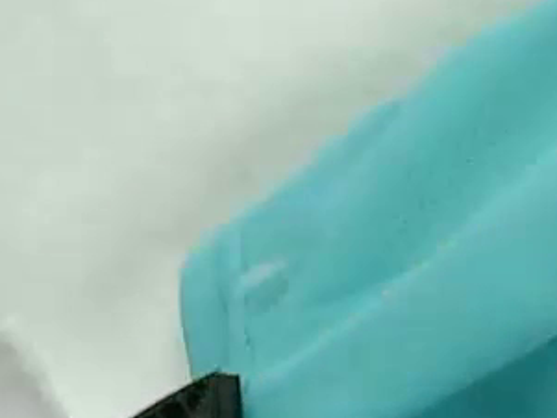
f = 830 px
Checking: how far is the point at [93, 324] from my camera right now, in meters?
0.222m

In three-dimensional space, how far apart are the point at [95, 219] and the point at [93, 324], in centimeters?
2.8cm

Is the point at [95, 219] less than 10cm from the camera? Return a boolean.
false

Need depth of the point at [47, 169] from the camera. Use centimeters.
22.7cm

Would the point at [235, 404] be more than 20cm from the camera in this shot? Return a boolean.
false

